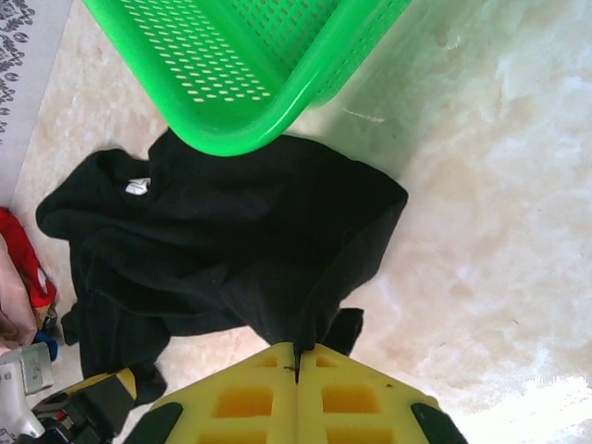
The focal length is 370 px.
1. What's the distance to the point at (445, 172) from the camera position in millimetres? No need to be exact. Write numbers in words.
two hundred twenty-seven millimetres
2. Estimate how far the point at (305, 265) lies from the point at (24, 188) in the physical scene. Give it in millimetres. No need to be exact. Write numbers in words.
five hundred sixty-six millimetres
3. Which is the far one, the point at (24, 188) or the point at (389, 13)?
the point at (24, 188)
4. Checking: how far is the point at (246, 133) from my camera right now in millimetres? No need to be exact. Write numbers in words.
one hundred eighty-eight millimetres
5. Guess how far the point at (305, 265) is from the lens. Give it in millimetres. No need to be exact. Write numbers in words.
two hundred ninety millimetres
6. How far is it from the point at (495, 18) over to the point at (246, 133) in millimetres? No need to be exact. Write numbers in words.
one hundred fifty-three millimetres
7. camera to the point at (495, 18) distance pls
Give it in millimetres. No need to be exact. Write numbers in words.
two hundred millimetres
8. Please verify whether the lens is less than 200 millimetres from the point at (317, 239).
no
